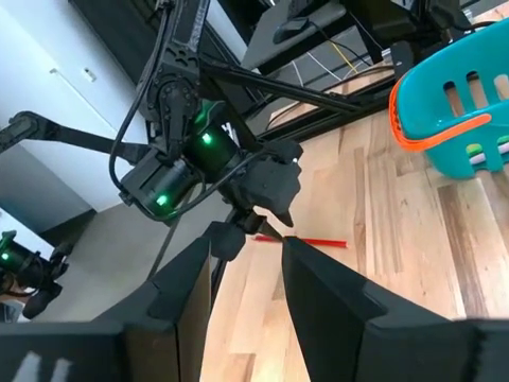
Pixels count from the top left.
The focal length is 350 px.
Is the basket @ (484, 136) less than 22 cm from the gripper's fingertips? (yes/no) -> No.
